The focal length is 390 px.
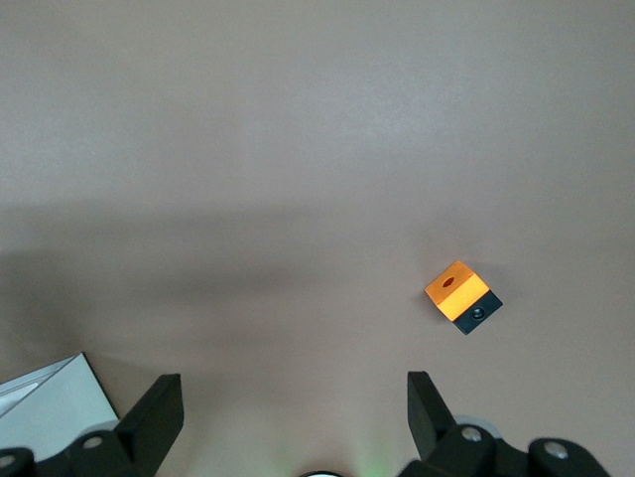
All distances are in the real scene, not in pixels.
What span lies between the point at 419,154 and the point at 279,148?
8.20 inches

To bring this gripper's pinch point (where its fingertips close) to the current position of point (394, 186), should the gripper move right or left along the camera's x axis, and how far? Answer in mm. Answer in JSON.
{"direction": "right", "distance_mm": 124}

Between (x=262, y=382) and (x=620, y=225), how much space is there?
63.0 centimetres

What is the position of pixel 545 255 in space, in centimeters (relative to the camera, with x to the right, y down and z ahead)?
(35.6, 2.5, 60.3)

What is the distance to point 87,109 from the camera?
0.563 meters

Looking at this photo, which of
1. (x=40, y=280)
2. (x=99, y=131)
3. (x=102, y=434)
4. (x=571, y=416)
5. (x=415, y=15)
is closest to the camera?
(x=102, y=434)

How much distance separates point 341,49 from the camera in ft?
1.768

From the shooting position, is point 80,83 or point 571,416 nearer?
point 80,83

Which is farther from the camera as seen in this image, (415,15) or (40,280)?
(40,280)

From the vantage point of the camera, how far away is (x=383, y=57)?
21.28 inches

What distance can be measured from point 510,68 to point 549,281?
0.334 m

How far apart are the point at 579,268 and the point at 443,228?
0.233 m

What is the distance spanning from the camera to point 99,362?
0.655 m

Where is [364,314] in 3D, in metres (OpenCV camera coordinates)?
(0.073, 0.122, 0.630)

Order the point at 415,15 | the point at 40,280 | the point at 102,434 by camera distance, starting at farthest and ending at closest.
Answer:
the point at 40,280 > the point at 415,15 > the point at 102,434

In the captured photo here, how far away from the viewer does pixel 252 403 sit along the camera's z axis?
0.672 metres

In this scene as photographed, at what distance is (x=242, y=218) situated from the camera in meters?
0.597

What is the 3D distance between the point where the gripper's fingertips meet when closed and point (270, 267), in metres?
0.456

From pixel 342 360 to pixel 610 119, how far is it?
549 mm

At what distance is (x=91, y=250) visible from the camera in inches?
24.06

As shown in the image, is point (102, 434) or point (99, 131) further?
point (99, 131)

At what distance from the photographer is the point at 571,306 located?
622 millimetres

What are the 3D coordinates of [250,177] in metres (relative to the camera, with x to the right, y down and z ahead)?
(-0.105, -0.095, 0.583)

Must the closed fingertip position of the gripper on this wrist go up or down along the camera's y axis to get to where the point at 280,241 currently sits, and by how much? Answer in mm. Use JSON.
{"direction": "up", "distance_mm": 57}

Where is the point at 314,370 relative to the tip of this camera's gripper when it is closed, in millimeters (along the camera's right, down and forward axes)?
(1, 162, 491)

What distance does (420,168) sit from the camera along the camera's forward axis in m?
0.575

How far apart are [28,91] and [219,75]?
0.933 ft
